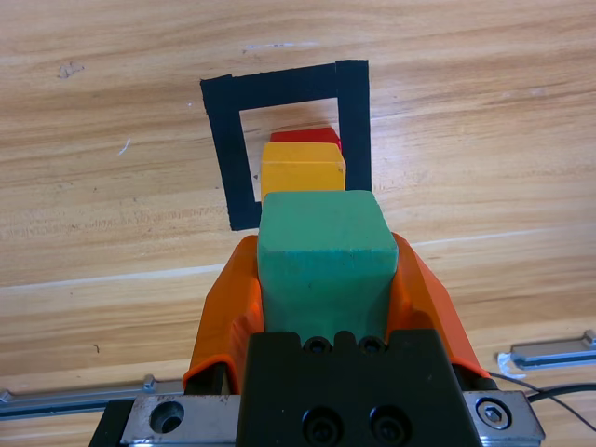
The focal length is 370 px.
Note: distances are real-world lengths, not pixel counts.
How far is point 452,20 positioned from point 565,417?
1.284ft

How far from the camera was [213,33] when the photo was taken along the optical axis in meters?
0.21

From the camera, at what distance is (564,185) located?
0.26m

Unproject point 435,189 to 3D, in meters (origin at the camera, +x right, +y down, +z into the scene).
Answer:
(0.097, -0.026, 0.256)

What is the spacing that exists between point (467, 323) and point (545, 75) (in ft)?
0.64

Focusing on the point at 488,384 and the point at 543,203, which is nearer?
the point at 488,384

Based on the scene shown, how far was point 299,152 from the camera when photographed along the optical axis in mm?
176

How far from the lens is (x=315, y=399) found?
0.07 metres

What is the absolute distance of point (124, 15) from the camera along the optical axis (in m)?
0.21

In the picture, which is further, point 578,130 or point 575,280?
point 575,280

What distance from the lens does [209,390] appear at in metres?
0.08

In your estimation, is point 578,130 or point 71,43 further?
point 578,130

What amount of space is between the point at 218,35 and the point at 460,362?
0.685 ft

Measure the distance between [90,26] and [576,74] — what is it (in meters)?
0.29

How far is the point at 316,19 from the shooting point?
209 mm

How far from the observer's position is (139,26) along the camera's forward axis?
0.21 metres

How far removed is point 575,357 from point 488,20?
0.925 feet

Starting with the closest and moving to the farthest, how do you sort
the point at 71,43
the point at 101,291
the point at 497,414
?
the point at 497,414
the point at 71,43
the point at 101,291

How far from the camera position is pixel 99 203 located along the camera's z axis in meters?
0.26

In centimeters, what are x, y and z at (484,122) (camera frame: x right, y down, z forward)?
(12.2, -6.7, 23.6)

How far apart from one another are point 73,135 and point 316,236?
0.666 feet

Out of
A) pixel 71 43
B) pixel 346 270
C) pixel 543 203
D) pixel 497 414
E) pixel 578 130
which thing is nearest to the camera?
pixel 497 414

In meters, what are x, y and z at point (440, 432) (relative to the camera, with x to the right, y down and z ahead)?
(0.024, 0.035, 0.061)
